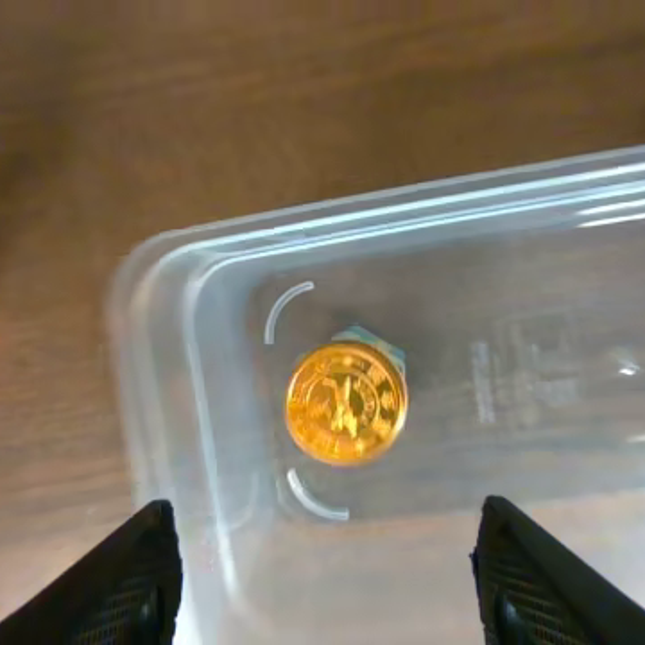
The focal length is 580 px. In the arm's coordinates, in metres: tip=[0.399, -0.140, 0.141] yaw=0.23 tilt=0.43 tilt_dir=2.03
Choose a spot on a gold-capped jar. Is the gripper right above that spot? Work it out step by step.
Gold-capped jar: pixel (344, 402)
Spot straight below the gripper: (360, 418)
Gap right in the image ≈ -0.005 m
Gap up in the image ≈ 0.005 m
Image right, in the arm's axes = (cos(yaw), sin(yaw)) = (cos(0.23), sin(0.23)) = (0.974, 0.228)
Image up, in the arm's axes = (-sin(yaw), cos(yaw)) = (-0.228, 0.974)
Move = gap right · image right + gap up · image up = -0.005 · (0.974, 0.228) + 0.005 · (-0.228, 0.974) = (-0.006, 0.004) m
Goal = tip + move = (0.399, -0.140) + (-0.006, 0.004) = (0.393, -0.136) m
Distance to move = √((-0.006)² + 0.004²) = 0.007 m
Lined up (within 0.02 m)? 0.007 < 0.02, so yes
